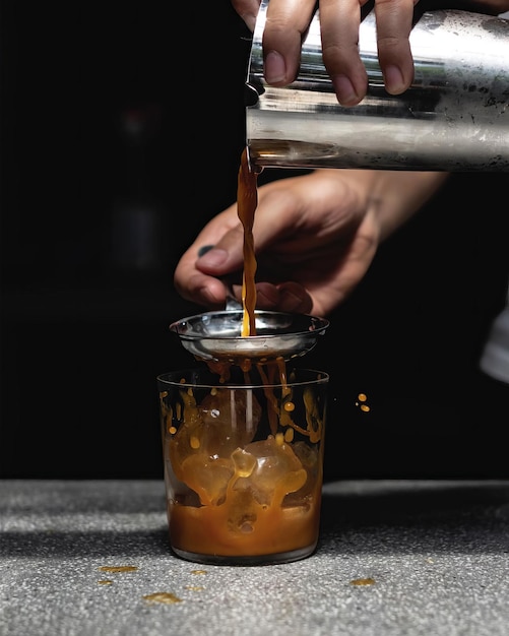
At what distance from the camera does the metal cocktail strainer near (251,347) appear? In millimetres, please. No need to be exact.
770
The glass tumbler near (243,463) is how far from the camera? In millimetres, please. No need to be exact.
762
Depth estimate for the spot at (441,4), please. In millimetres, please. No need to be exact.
768
